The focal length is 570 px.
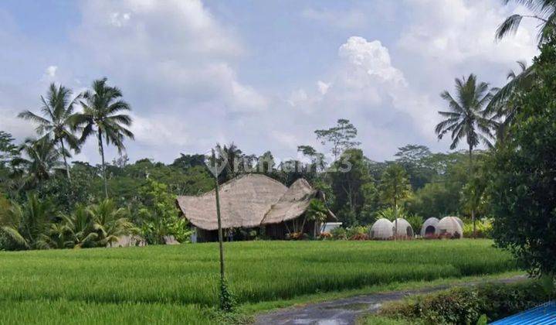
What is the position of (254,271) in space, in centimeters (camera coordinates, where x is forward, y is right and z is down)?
(1309, -54, 252)

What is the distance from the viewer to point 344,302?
10.5 meters

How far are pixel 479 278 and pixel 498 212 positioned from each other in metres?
5.79

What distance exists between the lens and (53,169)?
41.2 metres

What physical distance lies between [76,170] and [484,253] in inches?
1623

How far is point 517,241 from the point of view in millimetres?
8891

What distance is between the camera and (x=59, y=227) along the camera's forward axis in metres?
34.1

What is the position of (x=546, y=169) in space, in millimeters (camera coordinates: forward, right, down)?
(8664, 4092, 112)

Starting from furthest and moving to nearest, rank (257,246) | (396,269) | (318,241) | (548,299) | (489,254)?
(318,241) → (257,246) → (489,254) → (396,269) → (548,299)

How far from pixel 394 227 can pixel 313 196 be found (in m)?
6.36

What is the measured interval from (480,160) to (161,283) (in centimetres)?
3160

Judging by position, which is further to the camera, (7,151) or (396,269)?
(7,151)

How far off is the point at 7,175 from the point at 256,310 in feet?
128

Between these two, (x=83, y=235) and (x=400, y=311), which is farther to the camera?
(x=83, y=235)

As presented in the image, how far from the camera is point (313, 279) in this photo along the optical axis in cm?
1176

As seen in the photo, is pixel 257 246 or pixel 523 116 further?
pixel 257 246

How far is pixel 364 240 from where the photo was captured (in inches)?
1451

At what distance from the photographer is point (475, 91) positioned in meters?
40.7

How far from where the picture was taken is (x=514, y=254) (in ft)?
30.7

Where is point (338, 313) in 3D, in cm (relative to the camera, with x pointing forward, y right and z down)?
(944, 101, 251)

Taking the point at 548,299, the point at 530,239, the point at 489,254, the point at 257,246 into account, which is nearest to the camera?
the point at 530,239

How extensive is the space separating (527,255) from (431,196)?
47.7 m

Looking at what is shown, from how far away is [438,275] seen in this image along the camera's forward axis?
13922 millimetres
